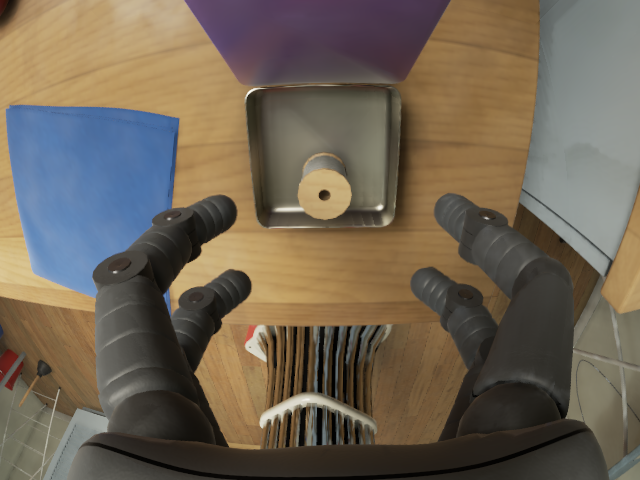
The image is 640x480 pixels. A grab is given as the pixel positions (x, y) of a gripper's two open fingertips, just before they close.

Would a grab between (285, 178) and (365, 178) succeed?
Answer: Yes

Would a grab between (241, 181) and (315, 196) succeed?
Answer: No

